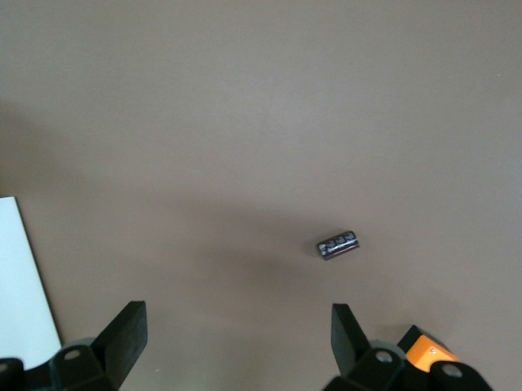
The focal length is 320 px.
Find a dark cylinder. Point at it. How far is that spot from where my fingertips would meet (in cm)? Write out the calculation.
Where the fingertips would meet: pixel (242, 311), depth: about 16.4 cm
Dark cylinder: pixel (338, 244), depth: about 50.5 cm
Ahead = object depth - fingertip depth = 50.5 - 16.4 = 34.1 cm
Right of the fingertips: about 13.2 cm
Down from the fingertips: about 1.7 cm
Total distance = sqrt(ahead^2 + right^2 + down^2) = sqrt(34.1^2 + 13.2^2 + 1.7^2) = 36.6 cm
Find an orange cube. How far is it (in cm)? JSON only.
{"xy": [428, 350], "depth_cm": 51.4}
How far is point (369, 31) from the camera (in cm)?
48.3
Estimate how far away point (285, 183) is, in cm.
52.1
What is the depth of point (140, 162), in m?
0.522
